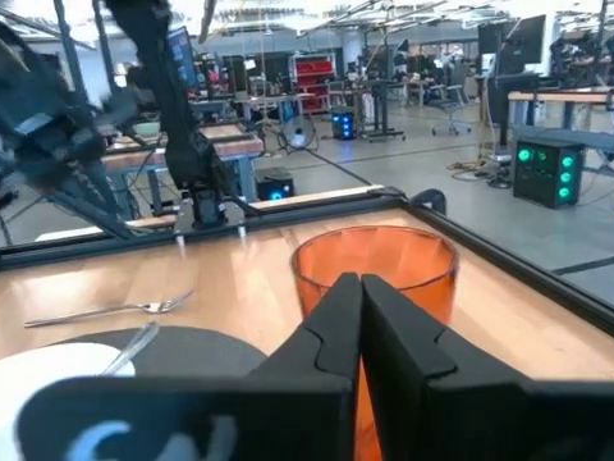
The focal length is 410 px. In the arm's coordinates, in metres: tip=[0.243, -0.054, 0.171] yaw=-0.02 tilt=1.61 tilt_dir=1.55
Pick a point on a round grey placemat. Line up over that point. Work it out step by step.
Round grey placemat: pixel (188, 348)
Going straight down, the gripper lands: below the picture
Offset right in the picture: about -0.176 m
Offset up in the picture: about 0.303 m
Picture right, in the arm's axes = (cos(yaw), sin(yaw)) = (cos(-0.02), sin(-0.02)) = (1.000, -0.020)
Picture up, in the arm's axes = (-sin(yaw), cos(yaw)) = (0.020, 1.000)
Move = offset right * picture right + offset up * picture up = -0.176 * (1.000, -0.020) + 0.303 * (0.020, 1.000) = (-0.170, 0.307) m
New position = tip + move = (0.243, -0.054) + (-0.170, 0.307) = (0.073, 0.253) m
Length of the move = sqrt((-0.170)^2 + 0.307^2) = 0.351 m
Lined up to begin with (within 0.02 m)? 0.351 >= 0.02, so no
